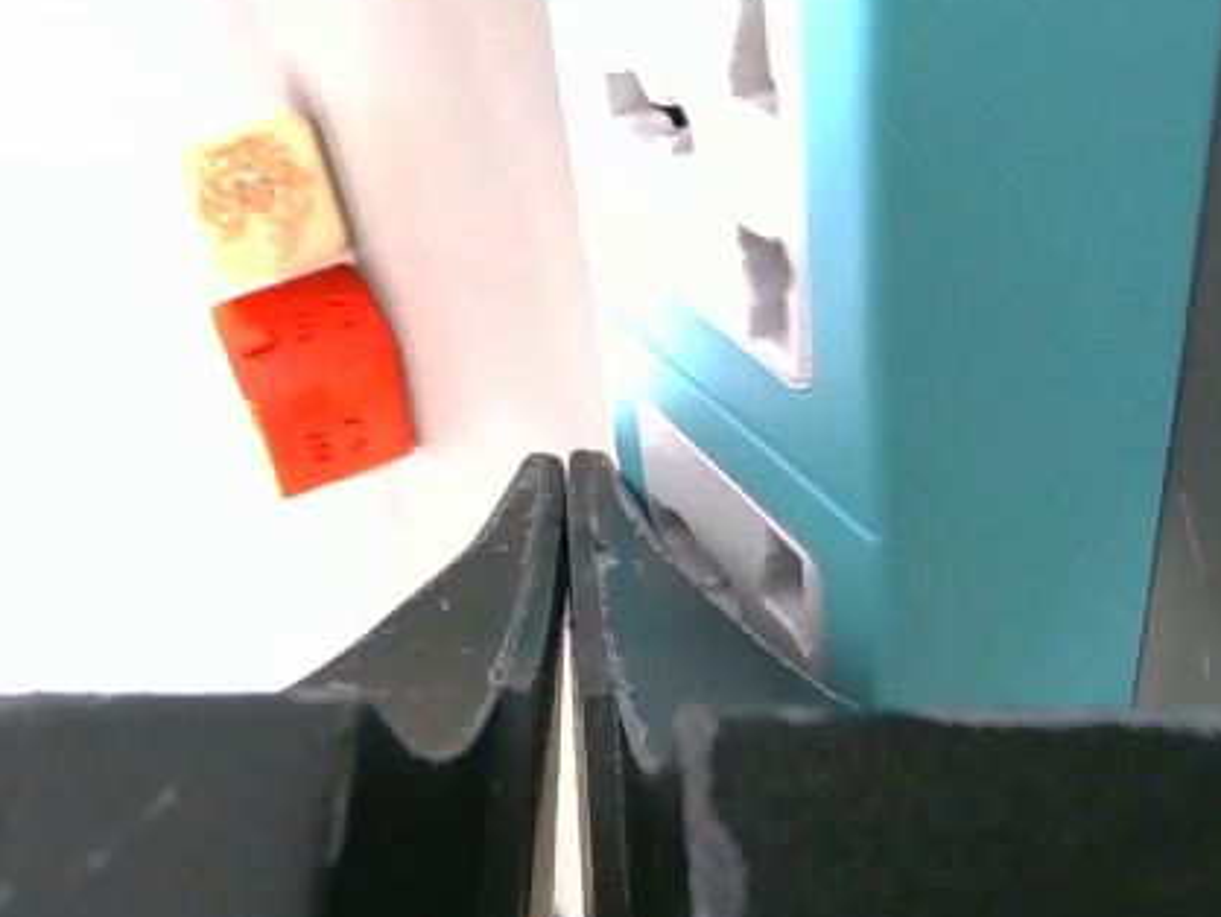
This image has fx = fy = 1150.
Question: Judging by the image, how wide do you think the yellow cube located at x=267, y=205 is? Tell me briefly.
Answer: Looks like 4.8 cm.

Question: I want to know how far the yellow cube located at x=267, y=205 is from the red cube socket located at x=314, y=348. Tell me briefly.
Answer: It's about 5.6 cm.

